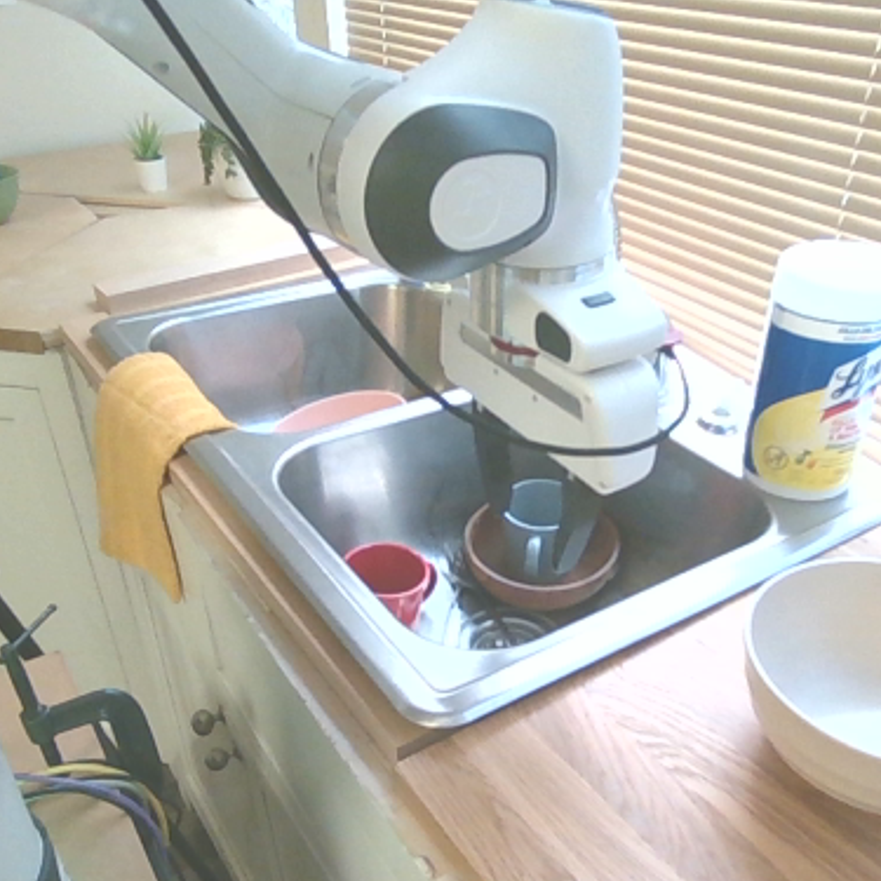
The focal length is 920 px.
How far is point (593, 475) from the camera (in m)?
0.56
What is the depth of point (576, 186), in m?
0.49
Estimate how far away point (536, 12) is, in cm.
44.9
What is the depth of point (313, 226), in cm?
51.2
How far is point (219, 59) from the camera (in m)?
0.46
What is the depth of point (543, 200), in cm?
47.0
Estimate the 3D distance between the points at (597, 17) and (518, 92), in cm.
5.8
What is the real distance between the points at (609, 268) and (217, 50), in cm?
24.0
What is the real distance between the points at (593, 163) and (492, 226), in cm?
7.8
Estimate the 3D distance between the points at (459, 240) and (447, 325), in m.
0.20
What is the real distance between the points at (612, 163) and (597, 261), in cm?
5.3
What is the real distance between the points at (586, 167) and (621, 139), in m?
0.03
